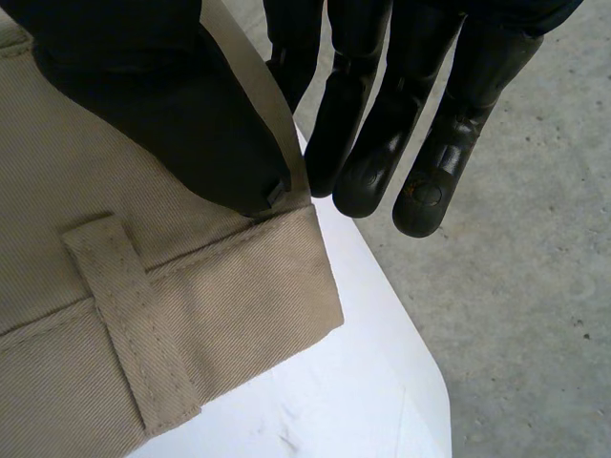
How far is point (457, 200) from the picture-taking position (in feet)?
1.763

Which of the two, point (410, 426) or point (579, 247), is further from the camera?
point (579, 247)

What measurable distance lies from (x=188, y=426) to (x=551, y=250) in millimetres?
520

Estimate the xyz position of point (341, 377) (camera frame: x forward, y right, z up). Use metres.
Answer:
(0.329, 0.034, -0.133)

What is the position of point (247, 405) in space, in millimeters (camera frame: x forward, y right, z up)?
(223, -32, -107)

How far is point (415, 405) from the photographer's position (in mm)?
441

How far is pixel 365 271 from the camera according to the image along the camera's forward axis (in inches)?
20.71

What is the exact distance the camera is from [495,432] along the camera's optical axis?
0.601 meters

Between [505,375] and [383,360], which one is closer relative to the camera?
[383,360]

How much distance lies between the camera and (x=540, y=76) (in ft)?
1.541

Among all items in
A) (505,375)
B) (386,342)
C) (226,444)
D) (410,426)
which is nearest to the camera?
(226,444)

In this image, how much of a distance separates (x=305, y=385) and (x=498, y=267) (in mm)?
389

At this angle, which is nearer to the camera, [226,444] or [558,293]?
[226,444]

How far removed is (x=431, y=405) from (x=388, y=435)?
0.173 metres

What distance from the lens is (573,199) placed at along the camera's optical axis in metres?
0.490

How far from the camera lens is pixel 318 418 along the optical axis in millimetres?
274

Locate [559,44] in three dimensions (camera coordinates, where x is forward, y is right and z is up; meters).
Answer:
(0.455, 0.315, 0.222)

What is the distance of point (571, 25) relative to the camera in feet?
1.468

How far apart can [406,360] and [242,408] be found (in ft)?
1.068

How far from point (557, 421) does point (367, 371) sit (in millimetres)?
401

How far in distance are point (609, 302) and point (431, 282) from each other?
0.229 metres

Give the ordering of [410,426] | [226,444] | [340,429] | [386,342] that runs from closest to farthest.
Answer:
[226,444] < [340,429] < [410,426] < [386,342]

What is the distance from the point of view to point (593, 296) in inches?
20.02
